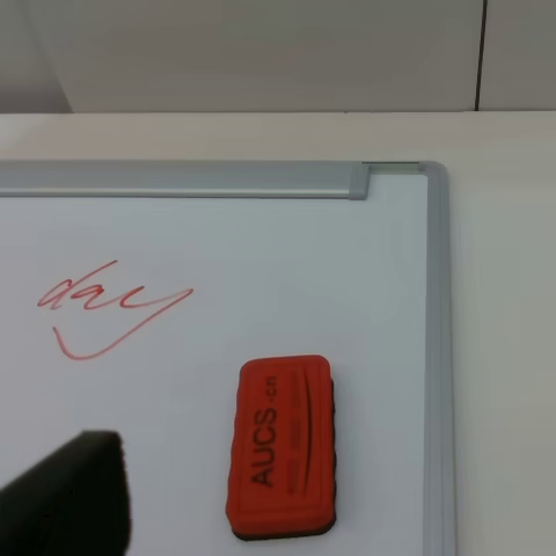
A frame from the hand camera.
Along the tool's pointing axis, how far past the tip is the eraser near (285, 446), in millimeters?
208 millimeters.
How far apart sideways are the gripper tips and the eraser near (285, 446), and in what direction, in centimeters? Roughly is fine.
4 centimeters to the left.
